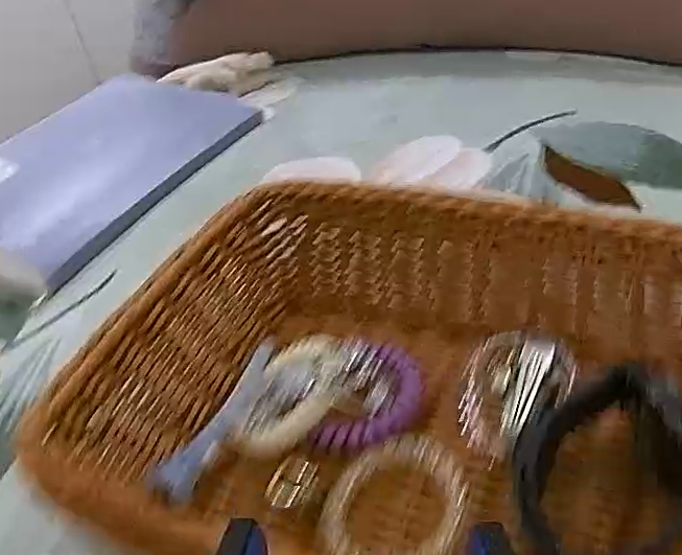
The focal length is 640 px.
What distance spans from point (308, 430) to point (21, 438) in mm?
107

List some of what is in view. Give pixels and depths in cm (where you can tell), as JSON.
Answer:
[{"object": "black band", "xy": [612, 473]}, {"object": "pale bead bracelet", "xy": [395, 510]}, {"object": "purple coil bracelet", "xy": [396, 408]}, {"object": "purple flat box", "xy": [100, 170], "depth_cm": 48.7}]

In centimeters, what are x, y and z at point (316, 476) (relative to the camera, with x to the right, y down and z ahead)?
(-0.9, 7.0, 22.1)

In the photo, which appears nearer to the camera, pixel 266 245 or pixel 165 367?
pixel 165 367

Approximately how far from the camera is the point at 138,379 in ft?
0.822

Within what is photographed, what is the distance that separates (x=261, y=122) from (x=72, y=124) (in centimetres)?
17.2

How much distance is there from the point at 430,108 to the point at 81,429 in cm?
38.2

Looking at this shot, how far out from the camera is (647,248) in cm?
22.6

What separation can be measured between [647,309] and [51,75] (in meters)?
1.346

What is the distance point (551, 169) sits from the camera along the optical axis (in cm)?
39.2

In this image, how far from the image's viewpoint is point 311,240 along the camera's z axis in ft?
1.005

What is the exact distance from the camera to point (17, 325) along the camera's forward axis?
0.396m

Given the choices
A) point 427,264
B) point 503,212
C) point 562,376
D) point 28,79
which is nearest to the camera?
point 562,376

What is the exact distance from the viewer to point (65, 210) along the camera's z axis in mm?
451

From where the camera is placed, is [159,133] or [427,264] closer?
[427,264]

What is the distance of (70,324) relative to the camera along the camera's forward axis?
0.376 m

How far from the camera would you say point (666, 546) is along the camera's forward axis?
6.06 inches

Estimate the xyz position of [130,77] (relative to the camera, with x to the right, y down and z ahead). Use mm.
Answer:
(-210, -205, 601)
